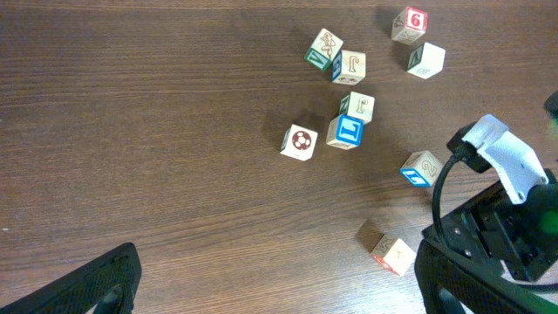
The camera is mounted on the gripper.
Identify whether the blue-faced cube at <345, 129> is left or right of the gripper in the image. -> right
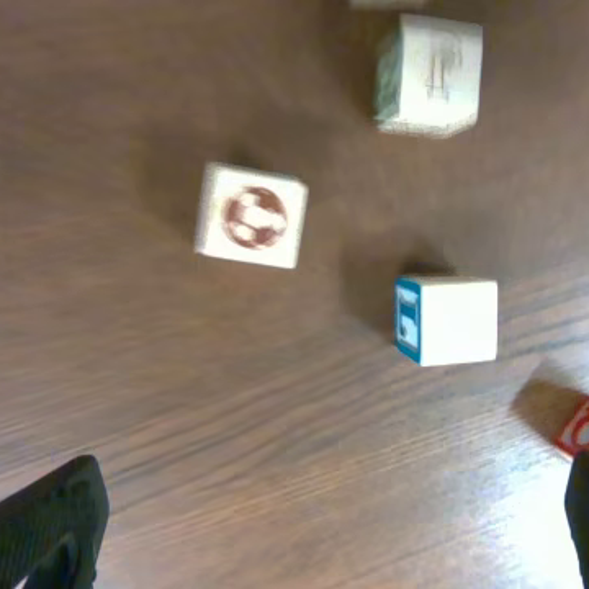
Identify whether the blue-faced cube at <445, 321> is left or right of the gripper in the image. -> right
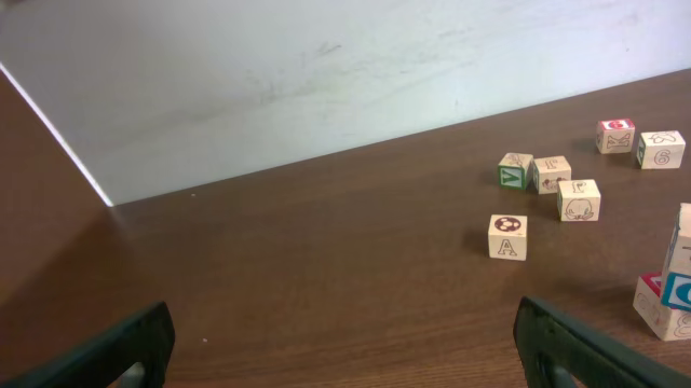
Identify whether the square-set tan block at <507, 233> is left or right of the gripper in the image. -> right
